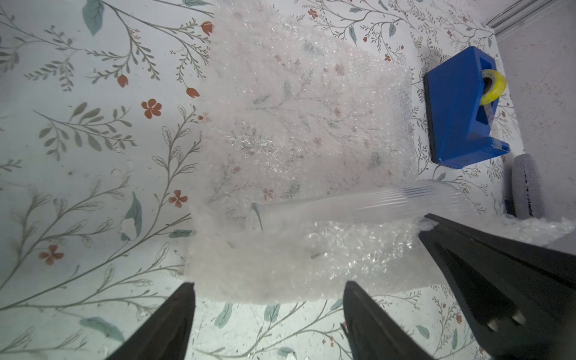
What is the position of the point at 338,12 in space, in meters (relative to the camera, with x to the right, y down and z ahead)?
(0.090, -0.223, 0.288)

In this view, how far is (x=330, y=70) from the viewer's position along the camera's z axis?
262 millimetres

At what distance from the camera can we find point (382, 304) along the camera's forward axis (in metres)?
0.23

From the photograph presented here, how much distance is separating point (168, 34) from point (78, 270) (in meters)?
0.20

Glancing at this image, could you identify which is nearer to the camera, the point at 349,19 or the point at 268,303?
the point at 268,303

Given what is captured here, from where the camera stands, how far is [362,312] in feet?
0.25

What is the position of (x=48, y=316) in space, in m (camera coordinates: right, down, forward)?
(-0.153, 0.087, 0.134)

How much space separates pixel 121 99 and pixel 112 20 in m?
0.07

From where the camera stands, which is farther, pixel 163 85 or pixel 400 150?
pixel 400 150

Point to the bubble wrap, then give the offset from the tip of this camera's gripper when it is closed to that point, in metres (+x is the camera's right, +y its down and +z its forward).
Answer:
[296,102], offset (0.024, -0.133, 0.138)

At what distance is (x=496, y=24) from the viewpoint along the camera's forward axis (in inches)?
19.37

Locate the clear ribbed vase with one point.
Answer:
[358,204]

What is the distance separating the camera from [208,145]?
19.1 cm

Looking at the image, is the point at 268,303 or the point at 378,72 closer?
the point at 268,303

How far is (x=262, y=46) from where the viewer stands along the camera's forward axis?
0.759 ft

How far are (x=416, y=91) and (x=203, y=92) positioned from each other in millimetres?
325

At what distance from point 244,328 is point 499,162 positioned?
0.51 metres

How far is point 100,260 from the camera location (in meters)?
0.15

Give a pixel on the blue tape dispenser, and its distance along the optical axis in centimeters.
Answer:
(457, 106), 29.8 centimeters

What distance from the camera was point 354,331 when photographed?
85mm
